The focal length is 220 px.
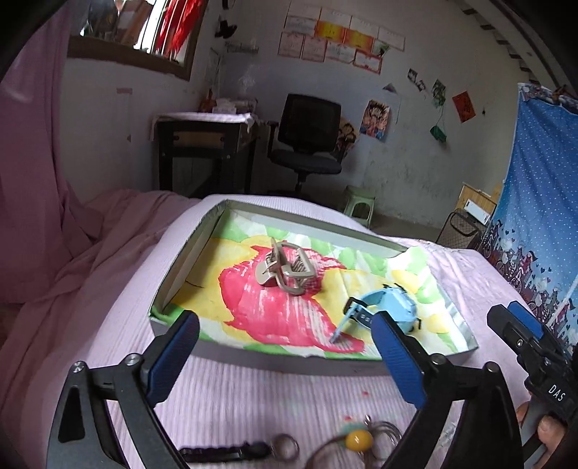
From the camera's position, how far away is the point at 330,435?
11.5cm

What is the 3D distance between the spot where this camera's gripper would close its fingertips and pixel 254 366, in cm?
6.0

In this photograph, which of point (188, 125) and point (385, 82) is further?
point (385, 82)

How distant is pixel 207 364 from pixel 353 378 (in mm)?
123

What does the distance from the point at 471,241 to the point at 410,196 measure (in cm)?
119.2

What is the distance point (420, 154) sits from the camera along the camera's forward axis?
1.871m

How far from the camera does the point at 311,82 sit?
5.013ft

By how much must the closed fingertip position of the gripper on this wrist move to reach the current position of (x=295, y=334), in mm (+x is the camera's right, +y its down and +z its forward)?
(9, 38, 57)

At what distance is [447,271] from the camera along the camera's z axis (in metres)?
0.452

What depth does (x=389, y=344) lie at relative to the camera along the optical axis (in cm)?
8.4

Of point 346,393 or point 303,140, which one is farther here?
point 303,140

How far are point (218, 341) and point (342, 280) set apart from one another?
7.75 inches

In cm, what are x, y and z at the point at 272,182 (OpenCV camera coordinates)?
(-12.5, -64.8, 202.8)

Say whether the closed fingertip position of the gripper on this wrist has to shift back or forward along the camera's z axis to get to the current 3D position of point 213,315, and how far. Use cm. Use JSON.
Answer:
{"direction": "forward", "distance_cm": 4.5}

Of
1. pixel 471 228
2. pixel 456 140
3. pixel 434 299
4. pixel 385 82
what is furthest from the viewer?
pixel 456 140

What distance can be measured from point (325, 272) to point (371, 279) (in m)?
0.074

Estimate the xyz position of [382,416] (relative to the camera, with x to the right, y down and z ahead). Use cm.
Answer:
(8.0, 13.7, 13.5)

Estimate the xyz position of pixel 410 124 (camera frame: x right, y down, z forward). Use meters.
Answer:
(1.250, -1.277, 1.704)

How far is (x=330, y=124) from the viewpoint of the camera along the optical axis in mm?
1528

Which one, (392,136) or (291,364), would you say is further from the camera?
(392,136)

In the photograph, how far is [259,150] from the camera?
1846 millimetres

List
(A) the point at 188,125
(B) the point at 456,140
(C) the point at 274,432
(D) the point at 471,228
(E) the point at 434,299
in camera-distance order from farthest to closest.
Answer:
(B) the point at 456,140, (D) the point at 471,228, (A) the point at 188,125, (E) the point at 434,299, (C) the point at 274,432

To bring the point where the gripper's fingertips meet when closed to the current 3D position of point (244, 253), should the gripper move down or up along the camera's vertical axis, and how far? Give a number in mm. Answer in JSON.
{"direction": "up", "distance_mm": 33}

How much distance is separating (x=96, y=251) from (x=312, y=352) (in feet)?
1.706

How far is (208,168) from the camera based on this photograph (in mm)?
1678

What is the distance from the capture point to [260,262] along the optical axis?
0.260 metres

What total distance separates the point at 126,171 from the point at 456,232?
6.159ft
